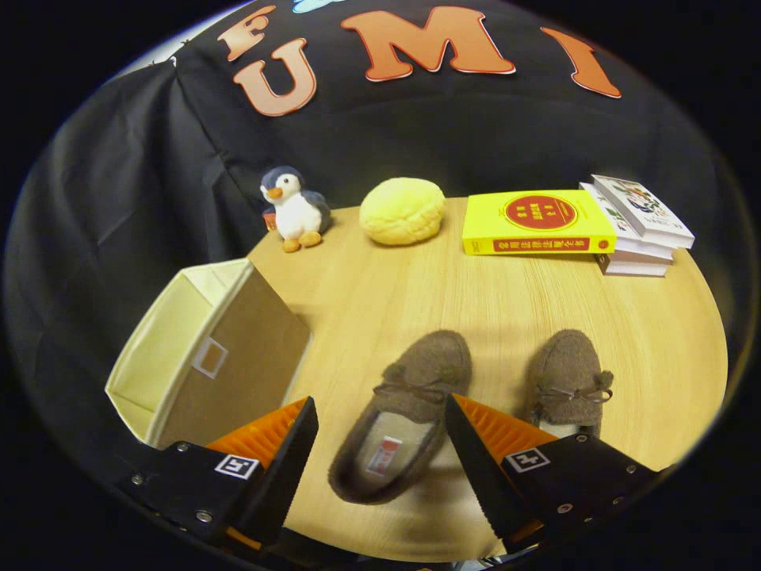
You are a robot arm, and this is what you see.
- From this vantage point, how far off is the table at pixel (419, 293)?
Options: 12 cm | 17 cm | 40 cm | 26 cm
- 40 cm
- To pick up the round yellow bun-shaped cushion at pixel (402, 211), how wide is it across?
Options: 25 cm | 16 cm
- 16 cm
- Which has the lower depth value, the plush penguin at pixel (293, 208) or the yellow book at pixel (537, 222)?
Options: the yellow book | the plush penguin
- the yellow book
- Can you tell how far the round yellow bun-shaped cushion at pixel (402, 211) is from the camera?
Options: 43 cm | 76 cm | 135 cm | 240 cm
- 43 cm
